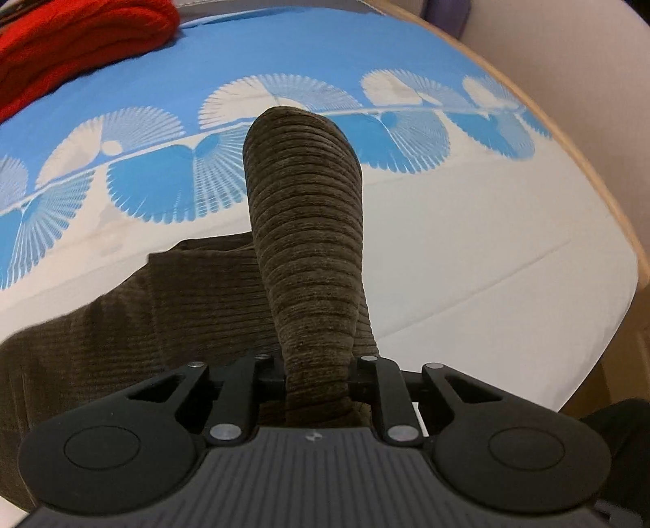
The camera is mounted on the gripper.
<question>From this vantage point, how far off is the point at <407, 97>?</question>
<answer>509 mm</answer>
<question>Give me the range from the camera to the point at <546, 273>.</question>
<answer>356 mm</answer>
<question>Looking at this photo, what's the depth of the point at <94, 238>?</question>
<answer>285 mm</answer>
